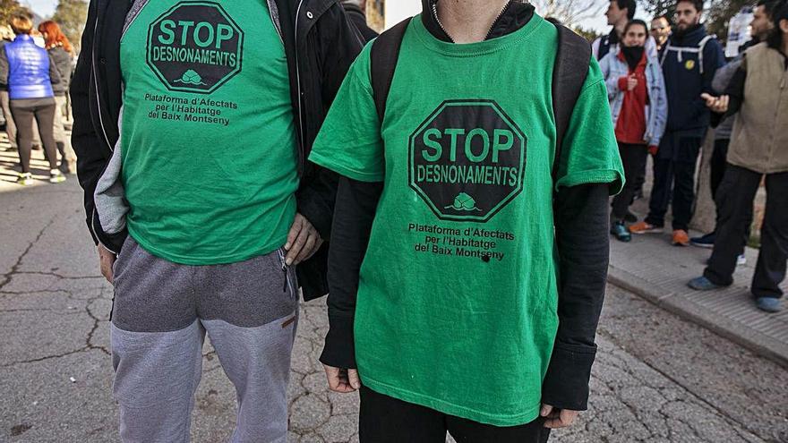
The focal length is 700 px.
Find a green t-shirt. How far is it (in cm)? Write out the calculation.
Location: (464, 217)
Endpoints: (449, 413), (475, 45)
Apparent size = √((475 − 449)² + (413 − 45)²) = 369 px
Actual size ≈ 71.6 cm
Depth = focal length × actual size / apparent size = 700 × 71.6 / 369 = 135.8 cm
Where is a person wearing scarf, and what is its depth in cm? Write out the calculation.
Location: (634, 113)
Endpoints: (629, 240), (638, 20)
Apparent size = √((638 − 629)² + (240 − 20)²) = 220 px
Actual size ≈ 154.0 cm
Depth = focal length × actual size / apparent size = 700 × 154.0 / 220 = 490.0 cm
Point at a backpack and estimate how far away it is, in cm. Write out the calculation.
Location: (561, 75)
Endpoints: (372, 63), (583, 82)
Apparent size = √((583 − 372)² + (82 − 63)²) = 212 px
Actual size ≈ 39.4 cm
Depth = focal length × actual size / apparent size = 700 × 39.4 / 212 = 130.1 cm
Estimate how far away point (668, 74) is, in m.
5.016
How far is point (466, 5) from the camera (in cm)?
132.9
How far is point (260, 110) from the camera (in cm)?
157.4
